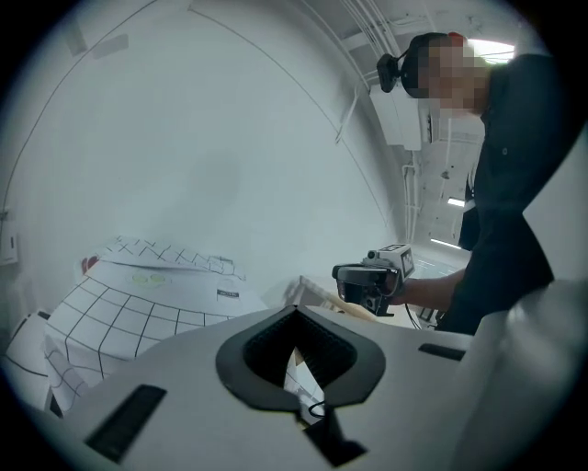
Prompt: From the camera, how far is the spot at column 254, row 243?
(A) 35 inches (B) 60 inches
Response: A

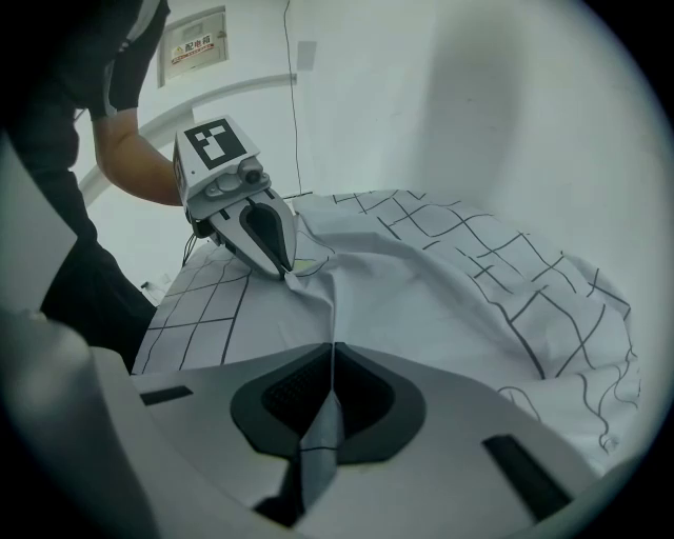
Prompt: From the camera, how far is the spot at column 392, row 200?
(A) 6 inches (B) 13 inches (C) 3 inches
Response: B

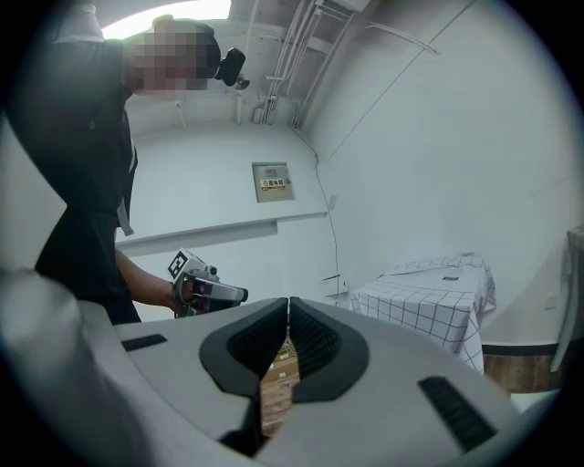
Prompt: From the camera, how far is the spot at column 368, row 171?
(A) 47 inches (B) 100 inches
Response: A

